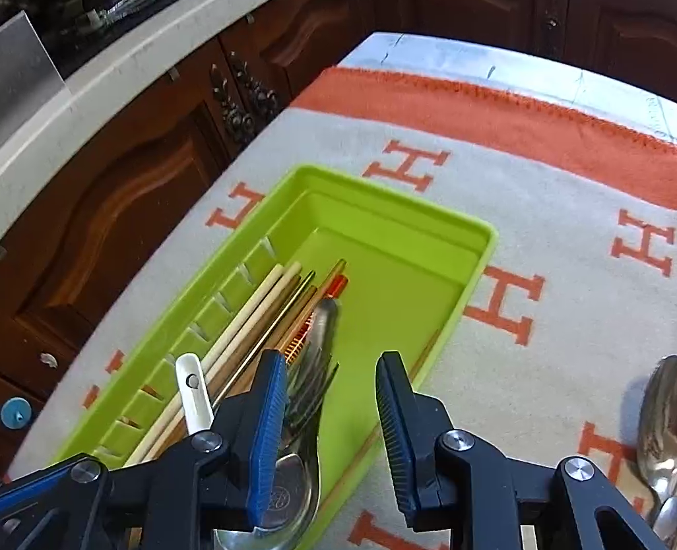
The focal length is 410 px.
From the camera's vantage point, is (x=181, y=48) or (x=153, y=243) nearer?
(x=181, y=48)

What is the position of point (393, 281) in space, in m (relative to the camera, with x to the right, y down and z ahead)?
(0.030, 0.003, 0.221)

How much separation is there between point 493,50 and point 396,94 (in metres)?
0.150

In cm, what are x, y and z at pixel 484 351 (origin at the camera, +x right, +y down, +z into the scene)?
(7.4, 3.9, 19.3)

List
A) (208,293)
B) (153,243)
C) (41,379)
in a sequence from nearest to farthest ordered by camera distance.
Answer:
1. (208,293)
2. (41,379)
3. (153,243)

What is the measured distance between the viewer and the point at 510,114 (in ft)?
0.962

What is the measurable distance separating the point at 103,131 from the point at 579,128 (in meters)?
0.409

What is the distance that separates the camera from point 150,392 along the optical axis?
18.2cm

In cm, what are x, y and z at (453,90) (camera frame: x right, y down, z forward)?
(10.2, -16.2, 32.0)

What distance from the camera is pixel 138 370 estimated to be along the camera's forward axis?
17.3 cm

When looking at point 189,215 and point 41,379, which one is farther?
point 41,379

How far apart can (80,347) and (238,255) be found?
275 mm

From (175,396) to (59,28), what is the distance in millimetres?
607

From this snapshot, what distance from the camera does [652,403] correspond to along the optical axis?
0.138m

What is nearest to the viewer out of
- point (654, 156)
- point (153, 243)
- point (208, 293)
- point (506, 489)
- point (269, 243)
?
point (506, 489)

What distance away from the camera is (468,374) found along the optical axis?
0.188 metres

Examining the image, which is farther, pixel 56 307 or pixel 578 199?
pixel 56 307

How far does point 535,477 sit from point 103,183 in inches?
15.33

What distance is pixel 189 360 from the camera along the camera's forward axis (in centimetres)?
18.4

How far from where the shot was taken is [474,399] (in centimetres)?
18.1

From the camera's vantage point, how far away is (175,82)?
0.354 meters

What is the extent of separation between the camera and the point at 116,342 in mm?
231

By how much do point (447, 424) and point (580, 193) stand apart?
0.223 meters
